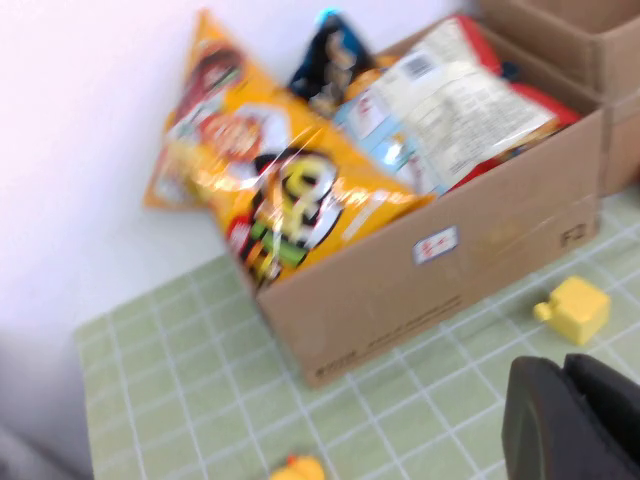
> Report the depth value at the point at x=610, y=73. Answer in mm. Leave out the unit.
465
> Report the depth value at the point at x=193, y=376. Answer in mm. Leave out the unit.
580
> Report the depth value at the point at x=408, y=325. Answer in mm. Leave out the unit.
518
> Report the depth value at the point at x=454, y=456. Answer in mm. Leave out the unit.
463
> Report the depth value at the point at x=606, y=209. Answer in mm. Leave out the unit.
578
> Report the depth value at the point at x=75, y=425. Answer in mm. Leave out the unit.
768
